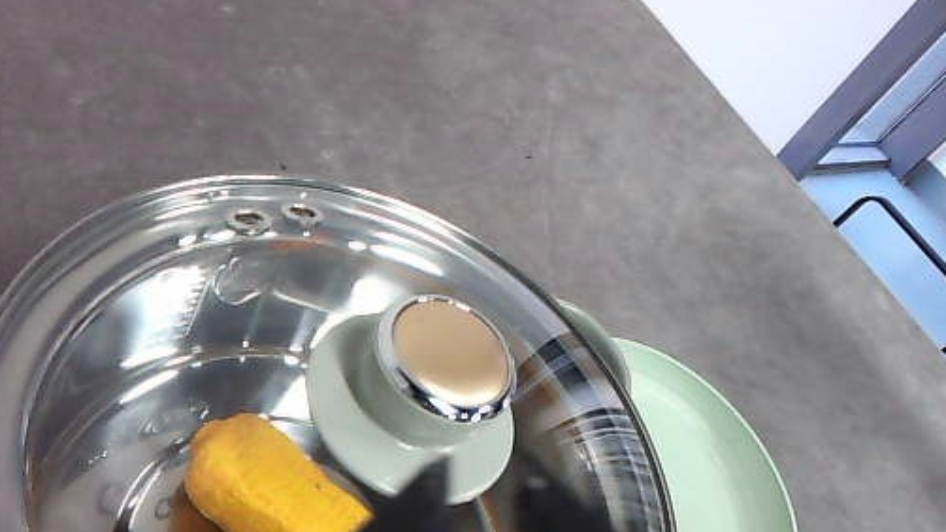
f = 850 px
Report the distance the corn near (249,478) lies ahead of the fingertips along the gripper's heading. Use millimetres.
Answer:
The corn near (249,478): 160 millimetres.
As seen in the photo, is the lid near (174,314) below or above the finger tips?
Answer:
In the photo, the lid near (174,314) is above the finger tips.
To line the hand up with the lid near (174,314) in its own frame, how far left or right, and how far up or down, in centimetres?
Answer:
Aligning the claw with the lid near (174,314) in the gripper's frame takes 11.7 centimetres to the left and 4.3 centimetres down.
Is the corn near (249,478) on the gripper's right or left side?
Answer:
For the corn near (249,478), it's left.
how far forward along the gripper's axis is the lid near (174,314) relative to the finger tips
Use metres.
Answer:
Something like 0.188 metres.
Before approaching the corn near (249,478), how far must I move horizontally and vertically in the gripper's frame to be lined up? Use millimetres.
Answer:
You'd move 86 millimetres to the left and 97 millimetres down.
